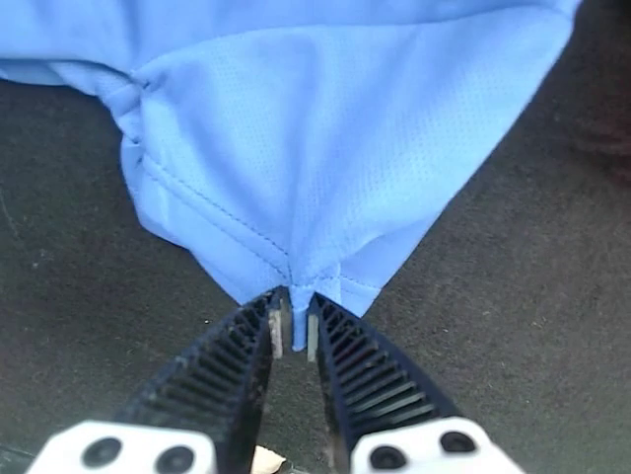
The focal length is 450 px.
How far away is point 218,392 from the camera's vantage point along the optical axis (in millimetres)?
91

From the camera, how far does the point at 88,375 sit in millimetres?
225

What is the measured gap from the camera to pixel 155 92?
0.154m

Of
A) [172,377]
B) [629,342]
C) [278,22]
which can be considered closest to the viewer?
[172,377]

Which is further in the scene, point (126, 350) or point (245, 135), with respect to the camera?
point (126, 350)

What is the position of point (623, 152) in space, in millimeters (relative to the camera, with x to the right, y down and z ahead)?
(118, -29, 168)

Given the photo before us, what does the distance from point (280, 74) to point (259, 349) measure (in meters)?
0.091

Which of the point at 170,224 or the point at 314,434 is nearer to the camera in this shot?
the point at 170,224

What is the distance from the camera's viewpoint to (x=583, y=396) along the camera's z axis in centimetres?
21.6

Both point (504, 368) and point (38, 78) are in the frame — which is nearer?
point (38, 78)

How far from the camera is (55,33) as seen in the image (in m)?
0.147

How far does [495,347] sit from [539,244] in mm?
53

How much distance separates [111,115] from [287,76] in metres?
0.065

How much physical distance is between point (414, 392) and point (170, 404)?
1.88 inches

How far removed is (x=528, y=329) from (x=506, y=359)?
0.062 feet

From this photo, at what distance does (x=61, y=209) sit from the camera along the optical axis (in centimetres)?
18.8

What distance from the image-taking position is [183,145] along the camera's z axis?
0.512 ft

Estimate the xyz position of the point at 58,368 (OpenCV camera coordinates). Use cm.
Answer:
(-12.5, 6.9, 22.4)

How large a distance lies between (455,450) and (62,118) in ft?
0.568

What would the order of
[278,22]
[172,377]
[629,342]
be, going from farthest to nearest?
[629,342] > [278,22] > [172,377]

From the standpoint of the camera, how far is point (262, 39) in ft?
0.484

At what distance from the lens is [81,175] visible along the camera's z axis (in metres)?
0.181

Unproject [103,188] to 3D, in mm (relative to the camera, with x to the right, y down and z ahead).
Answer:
(-85, -17, 183)
